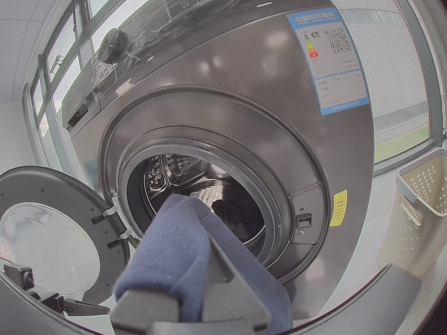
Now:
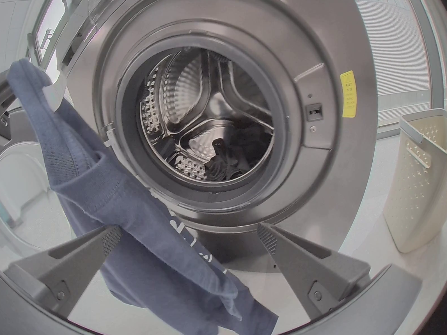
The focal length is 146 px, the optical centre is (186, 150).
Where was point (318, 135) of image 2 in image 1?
[305, 237]
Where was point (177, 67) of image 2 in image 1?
hidden
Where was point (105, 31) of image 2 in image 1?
[109, 117]
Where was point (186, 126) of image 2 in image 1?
[187, 181]
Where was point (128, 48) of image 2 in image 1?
[133, 137]
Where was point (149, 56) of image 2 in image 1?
[154, 154]
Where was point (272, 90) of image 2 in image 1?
[266, 205]
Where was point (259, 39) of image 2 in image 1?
[261, 158]
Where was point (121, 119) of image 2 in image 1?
[127, 194]
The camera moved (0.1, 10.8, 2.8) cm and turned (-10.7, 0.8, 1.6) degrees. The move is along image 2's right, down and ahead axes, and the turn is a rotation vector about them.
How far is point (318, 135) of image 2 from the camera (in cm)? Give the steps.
Match in image 1: (305, 237)
Lens distortion: too large to triangulate
Depth ≈ 14.7 cm
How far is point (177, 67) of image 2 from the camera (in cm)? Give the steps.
Match in image 1: hidden, so can't triangulate
Depth ≈ 49.3 cm
